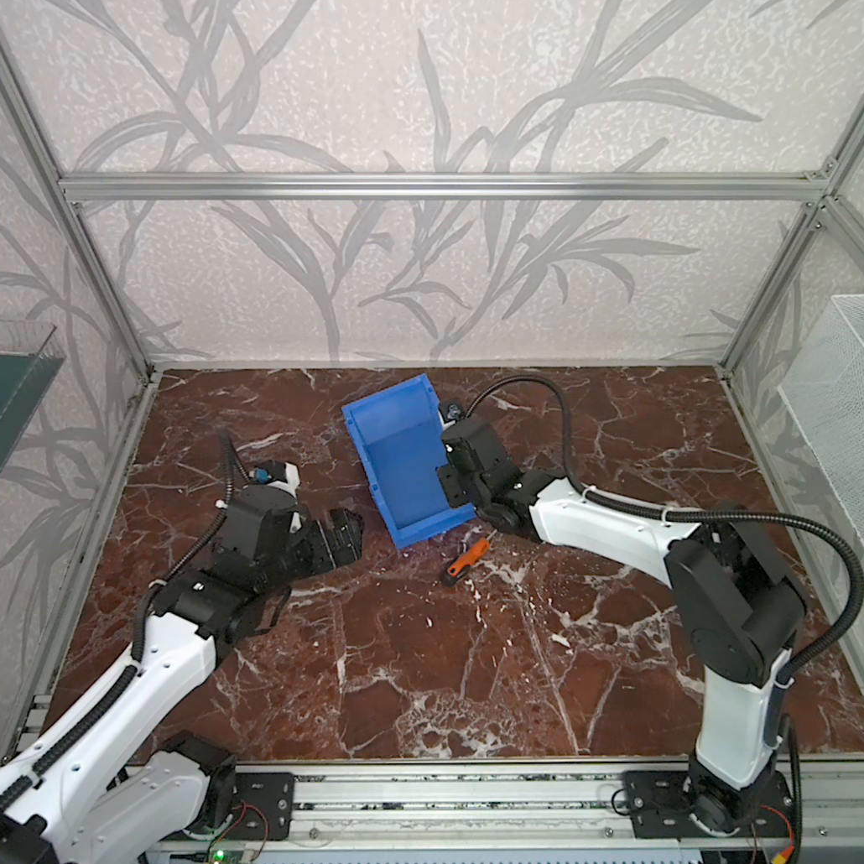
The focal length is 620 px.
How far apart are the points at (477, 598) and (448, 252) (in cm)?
58.7
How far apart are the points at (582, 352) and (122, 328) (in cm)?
90.1
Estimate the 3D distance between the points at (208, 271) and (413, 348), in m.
0.414
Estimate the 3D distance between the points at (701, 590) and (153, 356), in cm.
110.4
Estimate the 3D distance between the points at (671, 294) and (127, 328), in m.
1.030
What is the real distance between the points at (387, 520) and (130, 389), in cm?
66.2
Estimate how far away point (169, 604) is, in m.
0.556
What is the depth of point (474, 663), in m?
0.869
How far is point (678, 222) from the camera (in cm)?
104.8
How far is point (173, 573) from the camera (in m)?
0.614
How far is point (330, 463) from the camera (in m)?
1.093
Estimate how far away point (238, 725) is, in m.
0.819
